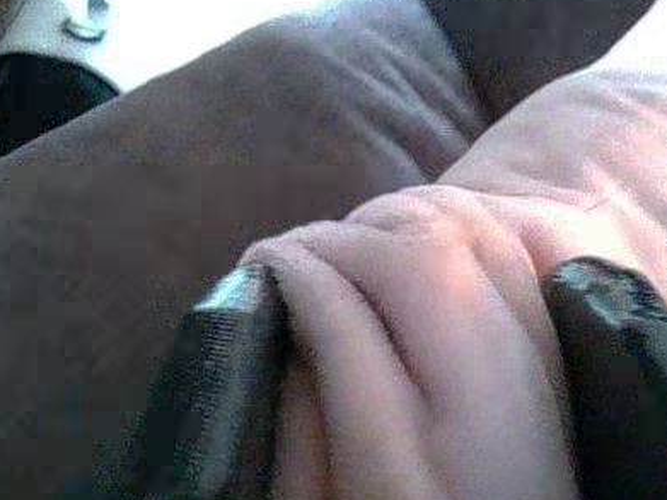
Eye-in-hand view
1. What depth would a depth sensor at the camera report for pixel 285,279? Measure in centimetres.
9.0
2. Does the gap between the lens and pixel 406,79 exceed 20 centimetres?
yep
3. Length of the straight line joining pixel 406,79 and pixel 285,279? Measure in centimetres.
40.7
